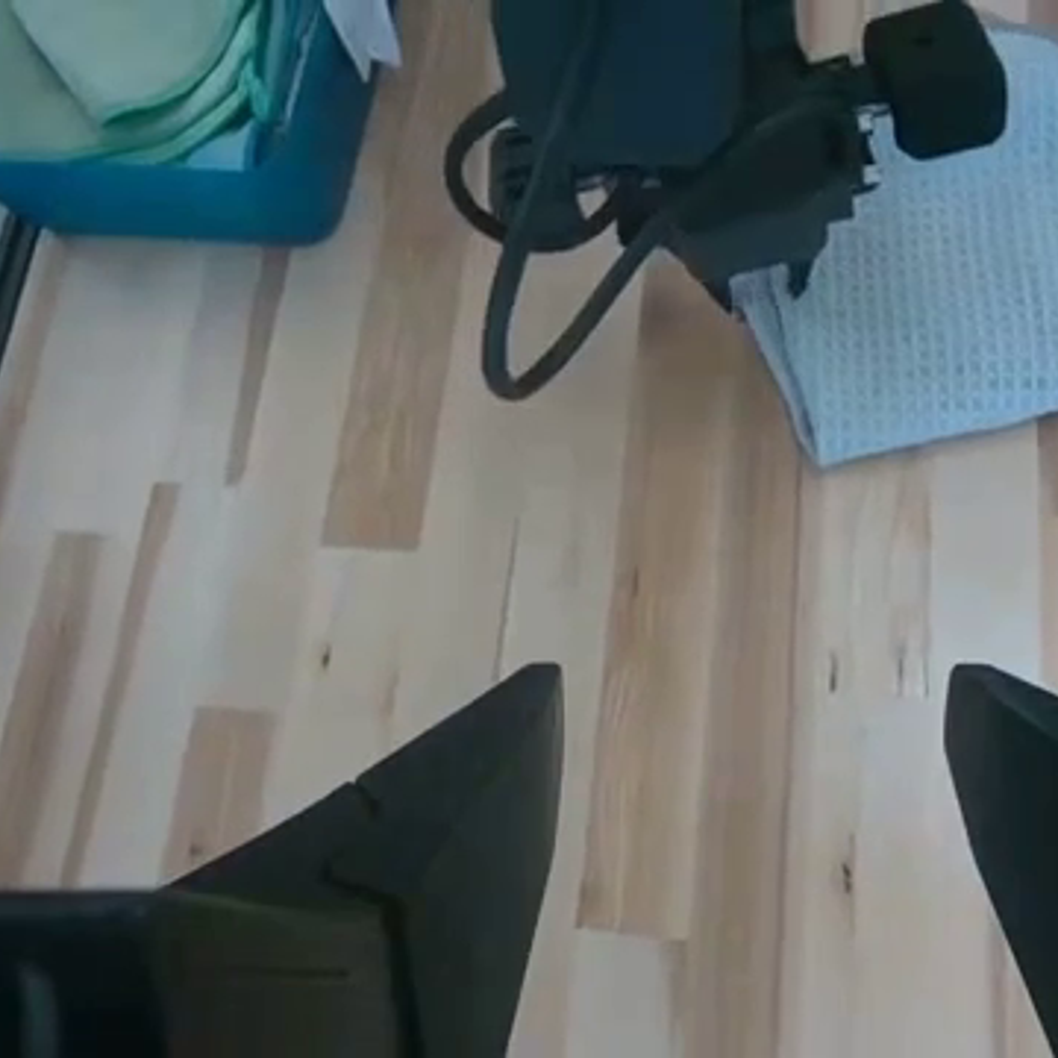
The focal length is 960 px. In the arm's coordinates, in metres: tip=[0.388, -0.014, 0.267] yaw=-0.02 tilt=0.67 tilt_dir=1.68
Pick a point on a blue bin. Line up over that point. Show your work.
Blue bin: at (271, 204)
Where the gripper would land: (759, 797)
Gap right in the image ≈ -0.217 m
Gap up in the image ≈ 0.260 m
Image right, in the arm's axes = (cos(yaw), sin(yaw)) = (cos(-0.02), sin(-0.02)) = (1.000, -0.020)
Image up, in the arm's axes = (-sin(yaw), cos(yaw)) = (0.020, 1.000)
Move = gap right × image right + gap up × image up = -0.217 × (1.000, -0.020) + 0.260 × (0.020, 1.000) = (-0.212, 0.264) m
Goal = tip + move = (0.388, -0.014) + (-0.212, 0.264) = (0.176, 0.250) m
Length of the move = √((-0.212)² + 0.264²) = 0.339 m
Lined up to begin with (within 0.02 m)? 0.339 ≥ 0.02, so no
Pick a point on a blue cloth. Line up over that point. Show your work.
Blue cloth: at (1050, 268)
Where the gripper would land: (759, 797)
Gap right in the image ≈ 0.134 m
Gap up in the image ≈ 0.226 m
Image right, in the arm's axes = (cos(yaw), sin(yaw)) = (cos(-0.02), sin(-0.02)) = (1.000, -0.020)
Image up, in the arm's axes = (-sin(yaw), cos(yaw)) = (0.020, 1.000)
Move = gap right × image right + gap up × image up = 0.134 × (1.000, -0.020) + 0.226 × (0.020, 1.000) = (0.139, 0.223) m
Goal = tip + move = (0.388, -0.014) + (0.139, 0.223) = (0.527, 0.209) m
Length of the move = √(0.139² + 0.223²) = 0.263 m
Lined up to begin with (within 0.02 m)? 0.263 ≥ 0.02, so no
